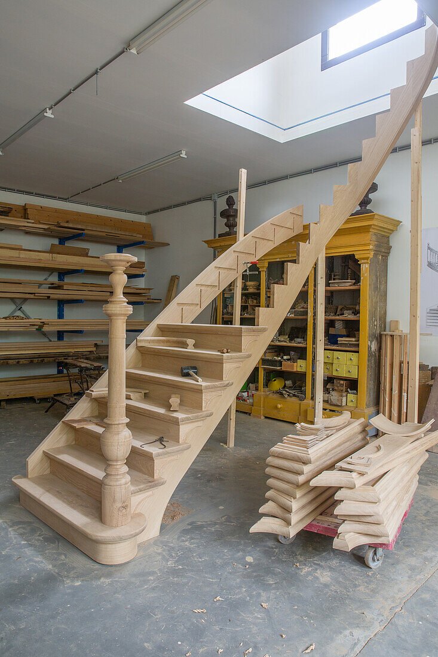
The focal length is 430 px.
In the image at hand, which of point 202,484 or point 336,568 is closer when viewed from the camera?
point 336,568

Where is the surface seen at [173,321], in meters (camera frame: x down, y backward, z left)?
(-0.07, -3.96, 0.42)

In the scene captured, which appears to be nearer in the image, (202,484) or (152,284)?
(202,484)

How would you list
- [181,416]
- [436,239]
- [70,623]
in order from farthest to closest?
[436,239] > [181,416] > [70,623]

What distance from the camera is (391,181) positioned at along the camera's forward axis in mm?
5141

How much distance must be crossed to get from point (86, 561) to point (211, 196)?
615 cm

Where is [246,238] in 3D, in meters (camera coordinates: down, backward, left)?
(-0.89, -4.24, -0.27)

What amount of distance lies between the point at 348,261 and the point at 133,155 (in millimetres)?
3086

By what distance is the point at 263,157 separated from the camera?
554cm

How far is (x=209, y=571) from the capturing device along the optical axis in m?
2.27

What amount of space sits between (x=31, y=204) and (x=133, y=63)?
442 cm

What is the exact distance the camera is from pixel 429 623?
6.27ft

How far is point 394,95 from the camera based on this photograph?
346cm

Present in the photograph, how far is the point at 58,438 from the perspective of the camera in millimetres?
3268

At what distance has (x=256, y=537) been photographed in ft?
8.70

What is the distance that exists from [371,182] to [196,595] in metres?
3.46

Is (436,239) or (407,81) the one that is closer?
(407,81)

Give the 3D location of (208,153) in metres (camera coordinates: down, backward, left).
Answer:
(-2.22, -5.41, 0.13)

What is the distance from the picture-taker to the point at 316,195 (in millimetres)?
5867

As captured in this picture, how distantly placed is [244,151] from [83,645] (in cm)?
507

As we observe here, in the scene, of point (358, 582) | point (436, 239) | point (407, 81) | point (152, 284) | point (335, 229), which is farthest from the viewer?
point (152, 284)

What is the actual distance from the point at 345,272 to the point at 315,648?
4.28 m

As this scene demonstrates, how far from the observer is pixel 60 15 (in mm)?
2996
